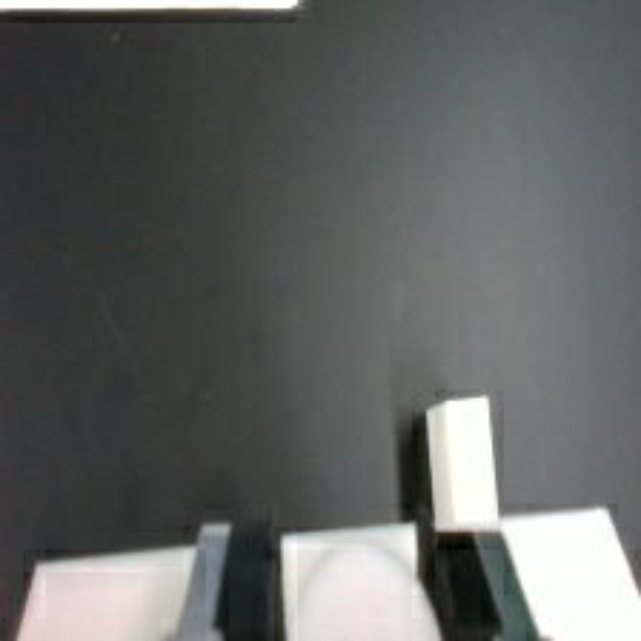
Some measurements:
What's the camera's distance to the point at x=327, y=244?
24.8 cm
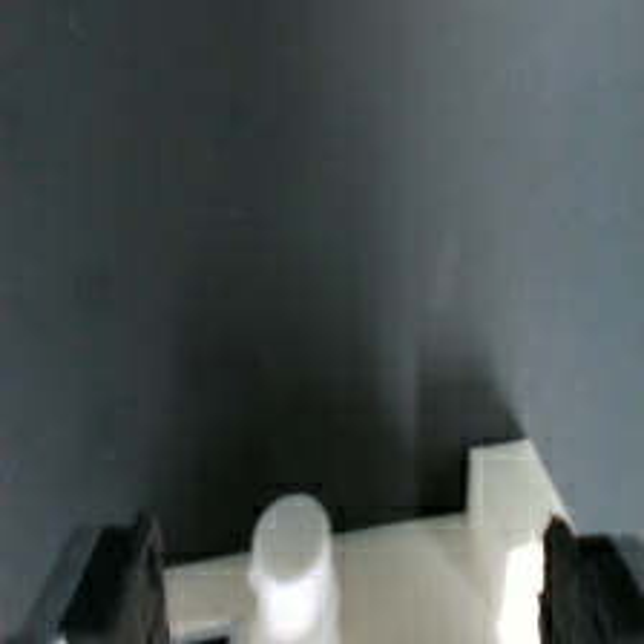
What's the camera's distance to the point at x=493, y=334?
14.5 cm
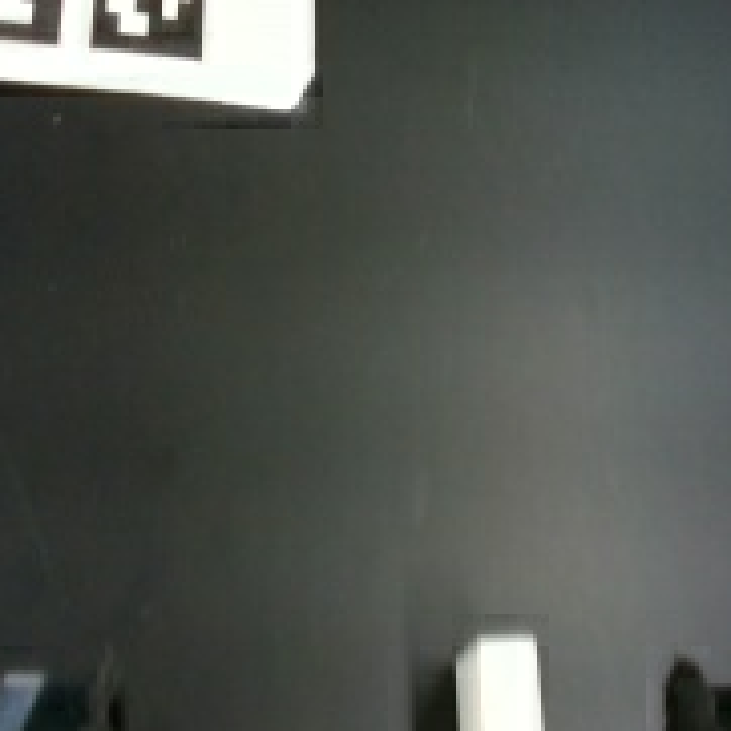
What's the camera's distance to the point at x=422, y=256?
28.1 cm
